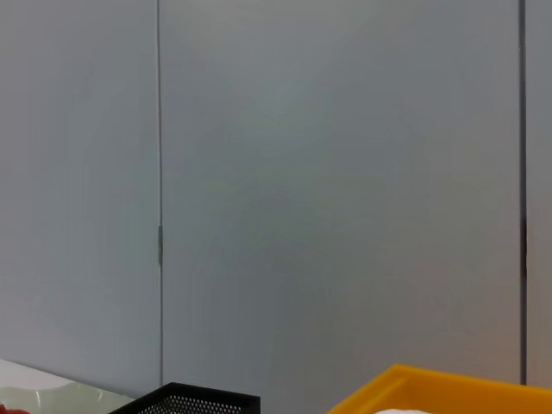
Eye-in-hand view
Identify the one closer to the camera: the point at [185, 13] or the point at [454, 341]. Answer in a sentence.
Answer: The closer one is the point at [454, 341].
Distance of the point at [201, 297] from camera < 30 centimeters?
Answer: nope
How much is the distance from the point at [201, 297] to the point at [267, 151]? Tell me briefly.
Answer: 18.6 centimeters
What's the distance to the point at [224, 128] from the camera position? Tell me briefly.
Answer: Estimated at 56.9 centimeters.
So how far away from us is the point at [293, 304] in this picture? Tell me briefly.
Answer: About 52.6 centimeters.
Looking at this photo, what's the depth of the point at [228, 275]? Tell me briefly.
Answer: About 57.2 centimeters.
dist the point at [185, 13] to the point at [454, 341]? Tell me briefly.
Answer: Roughly 44.5 centimeters in a straight line.
